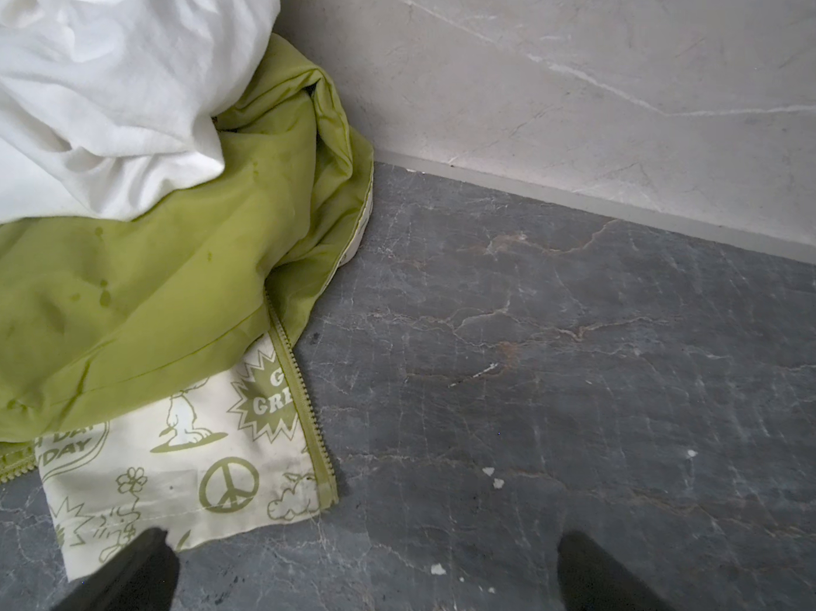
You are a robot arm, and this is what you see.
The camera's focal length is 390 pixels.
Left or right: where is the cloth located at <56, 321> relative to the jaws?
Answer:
Left
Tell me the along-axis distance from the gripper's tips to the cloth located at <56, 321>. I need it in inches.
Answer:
Approx. 4.0 in
